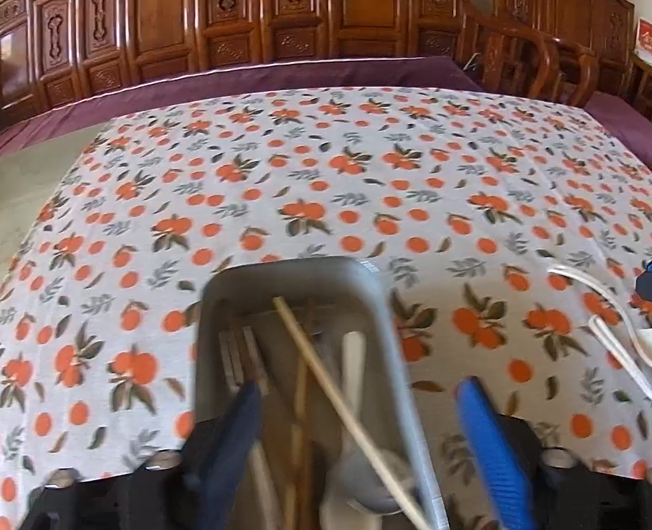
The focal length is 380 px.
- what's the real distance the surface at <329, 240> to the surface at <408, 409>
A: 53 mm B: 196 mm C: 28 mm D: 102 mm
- B: 196 mm
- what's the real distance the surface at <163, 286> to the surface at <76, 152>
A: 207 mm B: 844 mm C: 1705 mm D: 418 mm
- D: 418 mm
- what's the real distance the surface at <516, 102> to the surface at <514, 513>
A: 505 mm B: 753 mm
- B: 753 mm
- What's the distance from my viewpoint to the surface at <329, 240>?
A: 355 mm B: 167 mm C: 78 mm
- A: 355 mm
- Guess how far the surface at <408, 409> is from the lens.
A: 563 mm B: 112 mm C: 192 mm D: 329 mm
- C: 192 mm
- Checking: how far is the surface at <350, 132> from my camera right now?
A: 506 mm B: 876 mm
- A: 506 mm
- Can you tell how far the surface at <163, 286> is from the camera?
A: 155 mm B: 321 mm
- B: 321 mm
